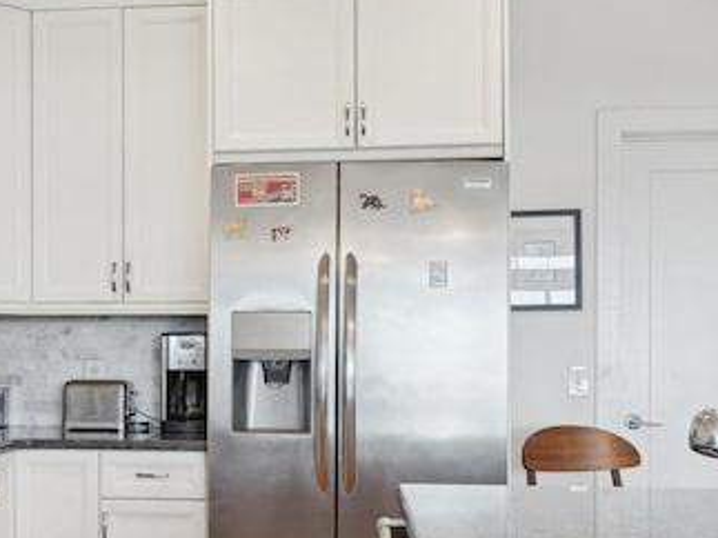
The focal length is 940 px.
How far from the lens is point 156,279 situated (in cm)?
325

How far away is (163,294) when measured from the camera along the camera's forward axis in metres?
3.24

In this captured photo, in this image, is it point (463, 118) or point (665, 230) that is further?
point (665, 230)

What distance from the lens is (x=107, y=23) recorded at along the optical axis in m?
3.31

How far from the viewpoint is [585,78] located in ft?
12.5

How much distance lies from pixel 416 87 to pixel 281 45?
1.50 feet

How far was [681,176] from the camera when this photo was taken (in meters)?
3.89

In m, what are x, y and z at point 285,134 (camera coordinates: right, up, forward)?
(-0.24, 0.43, 3.06)

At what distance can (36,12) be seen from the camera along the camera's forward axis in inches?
130

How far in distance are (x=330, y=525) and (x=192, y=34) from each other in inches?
69.1

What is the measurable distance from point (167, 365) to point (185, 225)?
510 mm

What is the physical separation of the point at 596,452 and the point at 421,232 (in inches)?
33.7

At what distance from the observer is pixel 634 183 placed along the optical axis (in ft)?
12.7

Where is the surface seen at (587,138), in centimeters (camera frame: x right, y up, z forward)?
(87, 49, 380)

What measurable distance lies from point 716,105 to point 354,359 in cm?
189

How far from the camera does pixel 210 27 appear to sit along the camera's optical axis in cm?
309

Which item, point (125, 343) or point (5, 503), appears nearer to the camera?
point (5, 503)

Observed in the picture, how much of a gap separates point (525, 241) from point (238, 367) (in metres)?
1.34

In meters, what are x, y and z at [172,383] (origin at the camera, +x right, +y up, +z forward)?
(-0.68, -0.42, 3.34)

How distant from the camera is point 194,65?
130 inches
